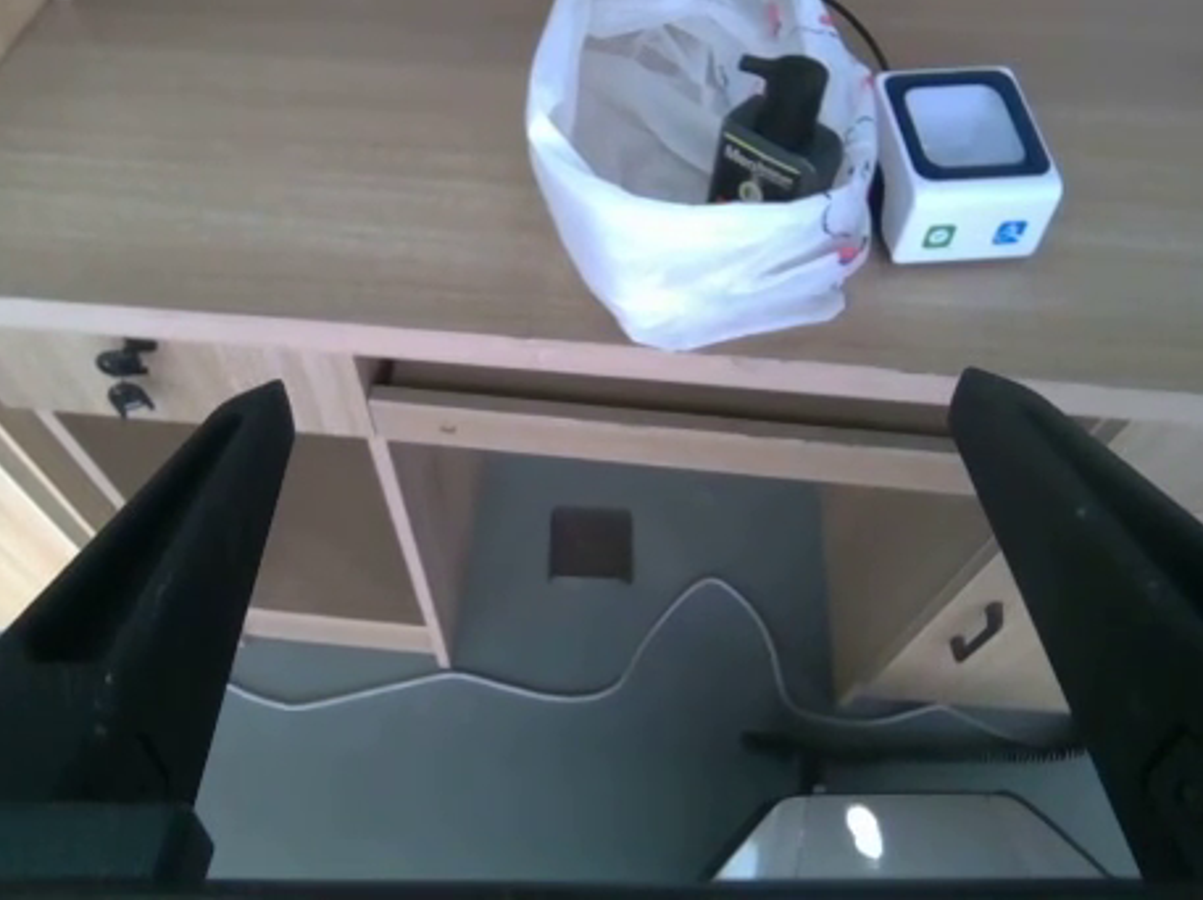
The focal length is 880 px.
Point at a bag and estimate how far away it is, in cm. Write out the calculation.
Position in the image: (704, 272)
Opposite edges: (530, 151), (875, 151)
Size in pixels = 875 - 530 = 345 px
Real size ~ 18.7 cm
Distance from the camera = focal length * real size / size in pixels = 880 * 18.7 / 345 = 47.7 cm
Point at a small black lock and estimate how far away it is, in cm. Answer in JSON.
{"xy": [130, 398], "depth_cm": 58.4}
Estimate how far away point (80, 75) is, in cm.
64.6
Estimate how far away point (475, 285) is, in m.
0.527
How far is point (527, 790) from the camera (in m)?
1.021
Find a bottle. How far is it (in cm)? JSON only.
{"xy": [780, 148], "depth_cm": 45.2}
